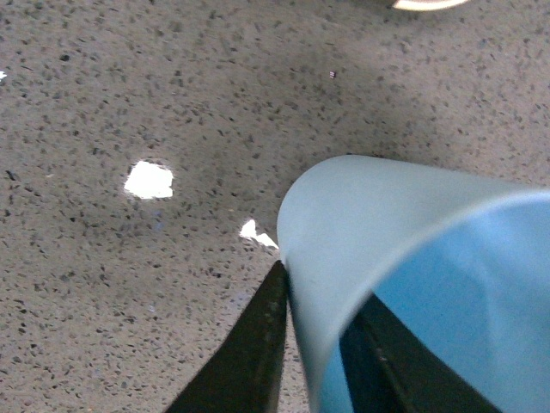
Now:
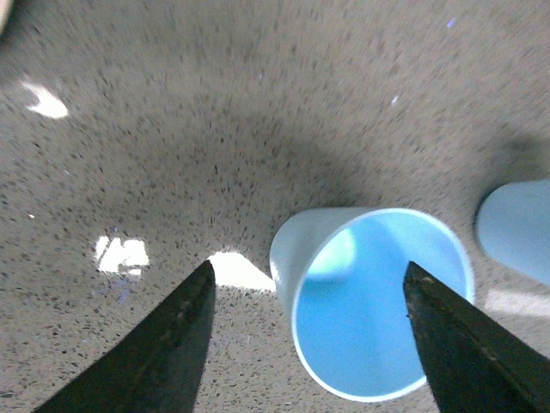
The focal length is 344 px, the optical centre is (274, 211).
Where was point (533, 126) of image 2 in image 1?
out of view
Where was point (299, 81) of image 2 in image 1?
out of view
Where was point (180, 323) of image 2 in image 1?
on the gripper
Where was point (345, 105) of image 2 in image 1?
out of view
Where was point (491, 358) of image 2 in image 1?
on the gripper
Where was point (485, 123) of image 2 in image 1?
out of view
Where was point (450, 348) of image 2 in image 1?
on the gripper
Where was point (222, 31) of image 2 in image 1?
out of view
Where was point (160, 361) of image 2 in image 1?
on the gripper
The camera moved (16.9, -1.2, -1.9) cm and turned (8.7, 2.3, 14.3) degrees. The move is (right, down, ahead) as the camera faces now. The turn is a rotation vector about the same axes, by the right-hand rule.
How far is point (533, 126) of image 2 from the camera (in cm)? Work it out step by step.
In image 1: out of view, so can't triangulate
Depth ≈ 26.0 cm
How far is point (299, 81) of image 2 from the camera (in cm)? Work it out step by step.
In image 1: out of view, so can't triangulate
Depth ≈ 20.7 cm
